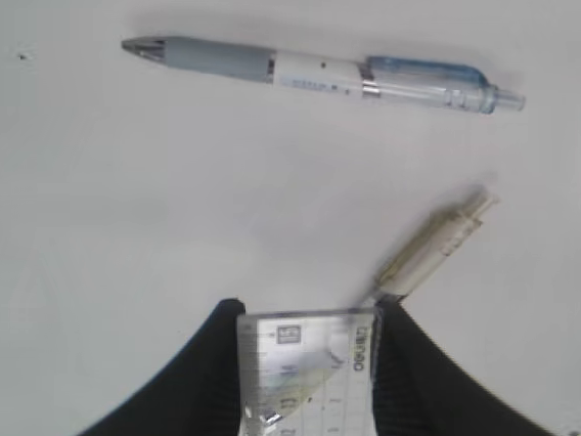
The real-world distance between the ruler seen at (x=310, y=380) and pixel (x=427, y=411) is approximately 0.038 m.
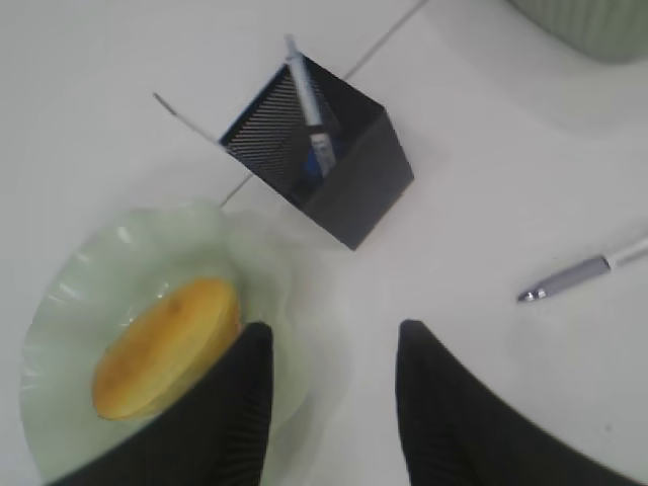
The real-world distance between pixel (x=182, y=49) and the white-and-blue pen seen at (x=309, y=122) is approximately 0.224 m.
